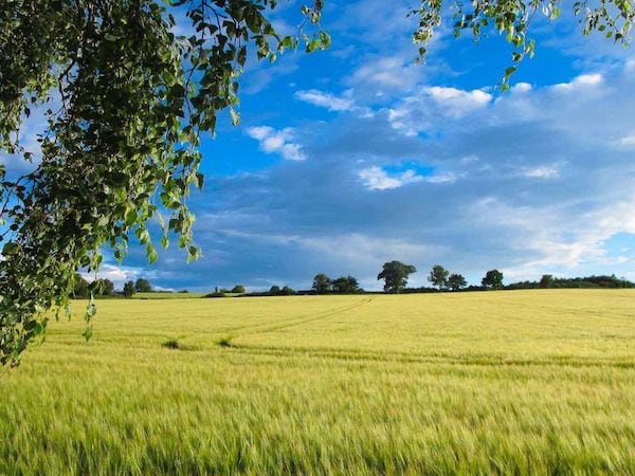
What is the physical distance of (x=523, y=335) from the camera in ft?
63.5

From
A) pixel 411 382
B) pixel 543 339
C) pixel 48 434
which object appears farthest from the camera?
pixel 543 339

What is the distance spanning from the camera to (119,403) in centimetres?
696

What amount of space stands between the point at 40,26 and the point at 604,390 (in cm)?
938

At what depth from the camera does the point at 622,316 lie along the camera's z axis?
29.9m

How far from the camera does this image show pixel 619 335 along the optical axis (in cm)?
1867

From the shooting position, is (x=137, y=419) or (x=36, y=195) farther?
(x=137, y=419)

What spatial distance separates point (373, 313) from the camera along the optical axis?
38.1 m

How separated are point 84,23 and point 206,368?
877 cm

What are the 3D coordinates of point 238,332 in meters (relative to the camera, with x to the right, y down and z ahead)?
(-3.95, 4.75, 22.69)

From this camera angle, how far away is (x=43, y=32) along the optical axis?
414 centimetres

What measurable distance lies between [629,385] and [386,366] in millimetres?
5094

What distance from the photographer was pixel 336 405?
6.44 metres

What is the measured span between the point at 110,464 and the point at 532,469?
3.92 meters

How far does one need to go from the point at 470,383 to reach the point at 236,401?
14.7 feet

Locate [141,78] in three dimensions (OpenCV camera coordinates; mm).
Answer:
(-1238, -1118, 3184)

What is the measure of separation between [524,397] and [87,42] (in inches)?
290

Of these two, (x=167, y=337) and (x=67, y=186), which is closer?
(x=67, y=186)

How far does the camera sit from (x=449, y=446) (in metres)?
4.28

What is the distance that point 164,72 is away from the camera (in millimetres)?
2961

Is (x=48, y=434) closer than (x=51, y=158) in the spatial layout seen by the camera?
No

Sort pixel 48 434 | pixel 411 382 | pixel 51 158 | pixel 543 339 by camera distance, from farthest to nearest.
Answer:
pixel 543 339 → pixel 411 382 → pixel 48 434 → pixel 51 158

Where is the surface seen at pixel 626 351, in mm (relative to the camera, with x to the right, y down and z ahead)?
(9628, 3553, 14090)
